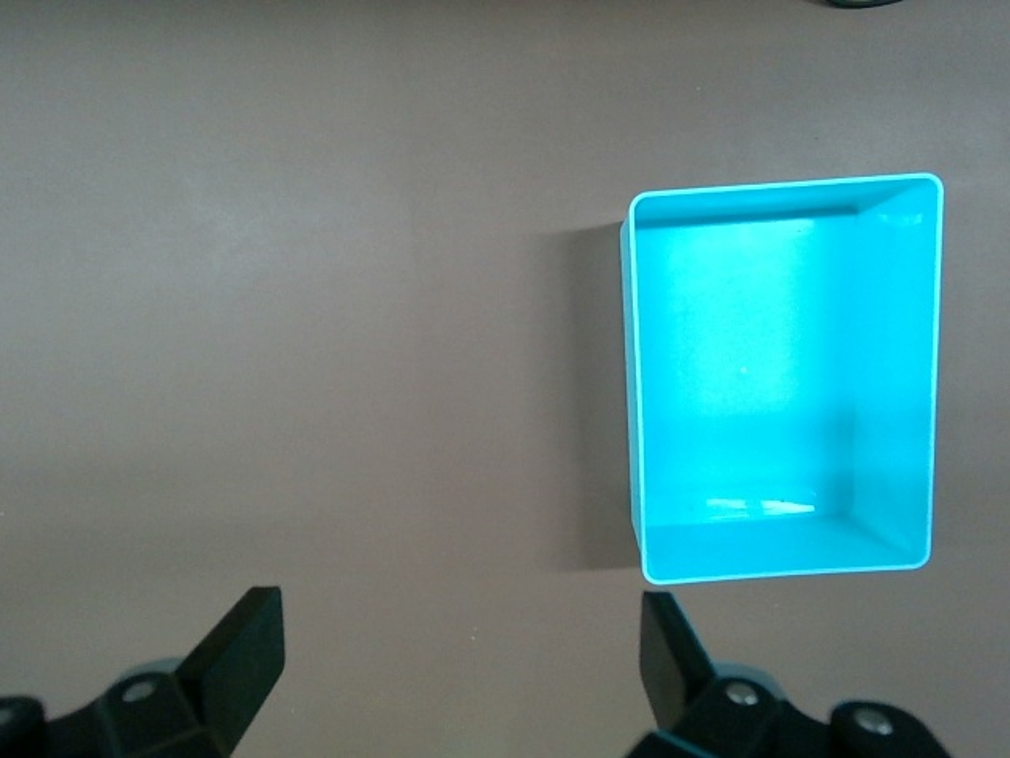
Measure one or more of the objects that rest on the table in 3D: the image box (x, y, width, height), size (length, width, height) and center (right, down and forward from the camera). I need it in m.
- blue plastic bin: [622, 174, 320, 410], [0.325, 0.249, 0.092], [0.228, -0.001, 0.539] m

